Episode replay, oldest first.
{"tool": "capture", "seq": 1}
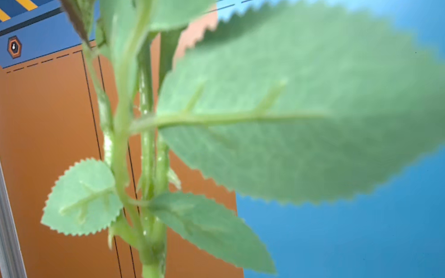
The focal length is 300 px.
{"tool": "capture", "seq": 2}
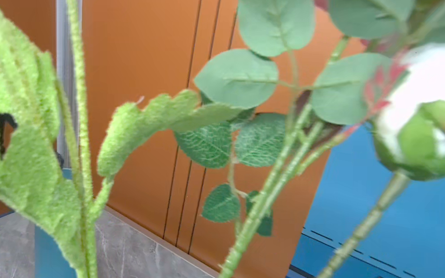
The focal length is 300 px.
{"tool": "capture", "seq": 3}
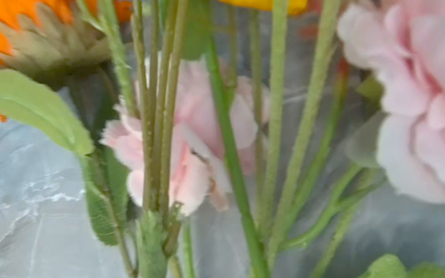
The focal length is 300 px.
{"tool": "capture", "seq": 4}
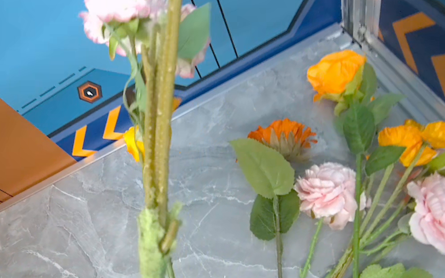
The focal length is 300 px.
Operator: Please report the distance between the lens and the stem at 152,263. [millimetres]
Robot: Roughly 80 mm.
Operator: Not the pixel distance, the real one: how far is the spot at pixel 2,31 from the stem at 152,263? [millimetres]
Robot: Roughly 486 mm.
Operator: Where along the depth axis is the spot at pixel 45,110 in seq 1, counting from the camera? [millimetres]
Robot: Roughly 615 mm.
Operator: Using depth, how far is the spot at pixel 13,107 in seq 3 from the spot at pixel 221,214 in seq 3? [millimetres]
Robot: Roughly 122 mm.
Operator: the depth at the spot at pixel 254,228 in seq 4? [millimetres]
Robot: Roughly 419 mm.
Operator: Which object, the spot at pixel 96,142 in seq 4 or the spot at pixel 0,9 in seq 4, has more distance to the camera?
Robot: The spot at pixel 96,142 in seq 4.
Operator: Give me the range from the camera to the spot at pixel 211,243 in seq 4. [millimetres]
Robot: Roughly 425 mm.
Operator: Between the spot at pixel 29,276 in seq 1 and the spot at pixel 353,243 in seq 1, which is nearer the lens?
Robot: The spot at pixel 353,243 in seq 1.
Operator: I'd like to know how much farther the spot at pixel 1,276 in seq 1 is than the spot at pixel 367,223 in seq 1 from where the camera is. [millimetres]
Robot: Roughly 169 mm.
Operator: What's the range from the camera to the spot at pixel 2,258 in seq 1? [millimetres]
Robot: Roughly 672 mm.
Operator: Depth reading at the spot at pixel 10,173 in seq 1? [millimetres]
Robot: Roughly 670 mm.
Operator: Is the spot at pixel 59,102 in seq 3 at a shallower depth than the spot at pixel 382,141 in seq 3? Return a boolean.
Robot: False
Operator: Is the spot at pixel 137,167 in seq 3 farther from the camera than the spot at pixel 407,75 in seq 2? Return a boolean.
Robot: False
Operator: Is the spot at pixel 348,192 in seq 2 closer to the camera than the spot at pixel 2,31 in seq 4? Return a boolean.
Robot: False
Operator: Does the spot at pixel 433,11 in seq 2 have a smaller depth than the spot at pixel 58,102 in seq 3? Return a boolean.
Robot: False
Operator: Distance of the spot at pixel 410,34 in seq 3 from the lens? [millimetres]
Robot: Roughly 91 mm.
